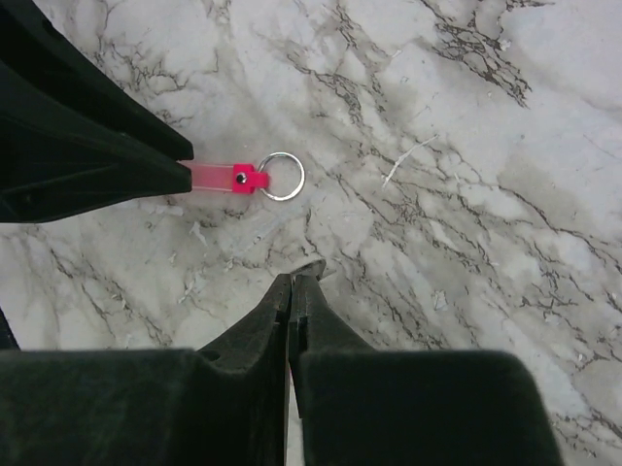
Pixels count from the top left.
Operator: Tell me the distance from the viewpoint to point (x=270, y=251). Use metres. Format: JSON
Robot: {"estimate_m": 0.240}
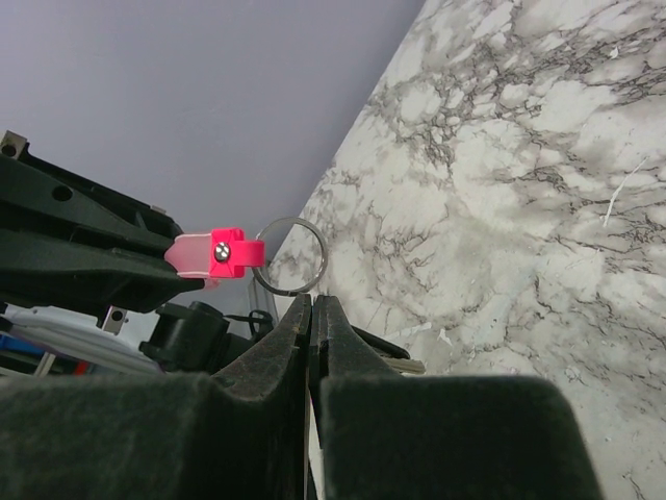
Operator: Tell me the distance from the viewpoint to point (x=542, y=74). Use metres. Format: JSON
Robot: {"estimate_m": 0.326}
